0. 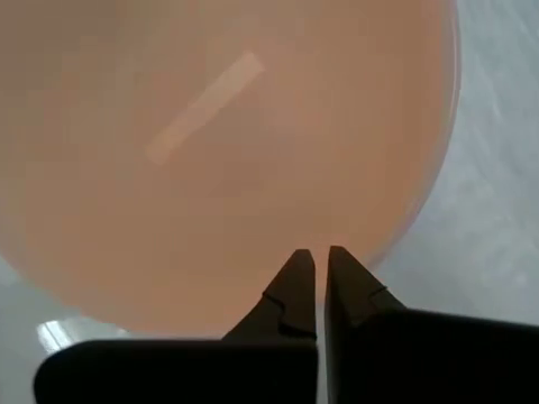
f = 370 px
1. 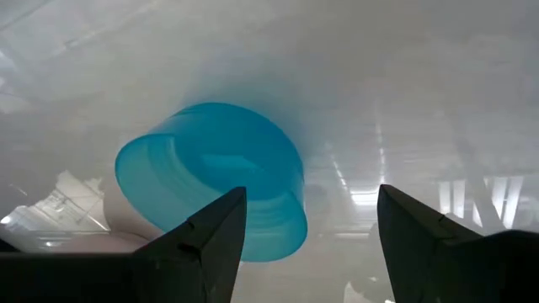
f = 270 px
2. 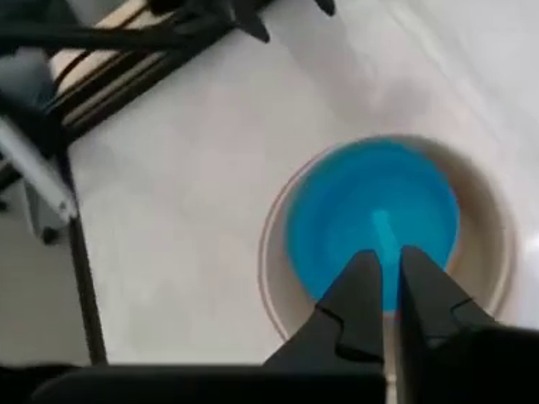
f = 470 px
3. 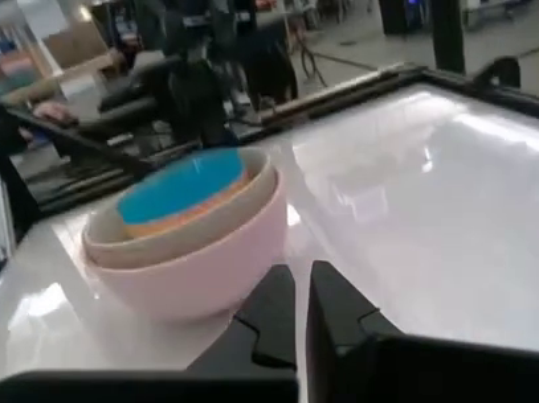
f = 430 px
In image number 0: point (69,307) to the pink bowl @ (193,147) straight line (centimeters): 13
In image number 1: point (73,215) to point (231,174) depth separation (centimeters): 15
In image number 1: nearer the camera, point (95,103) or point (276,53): point (276,53)
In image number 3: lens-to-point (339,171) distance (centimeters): 48
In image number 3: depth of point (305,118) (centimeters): 67
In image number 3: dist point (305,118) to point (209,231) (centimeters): 41
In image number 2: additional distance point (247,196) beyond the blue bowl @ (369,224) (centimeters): 16
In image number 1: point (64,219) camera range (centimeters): 30
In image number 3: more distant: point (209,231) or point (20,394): point (209,231)
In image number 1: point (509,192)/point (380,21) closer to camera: point (380,21)
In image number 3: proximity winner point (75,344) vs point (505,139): point (75,344)
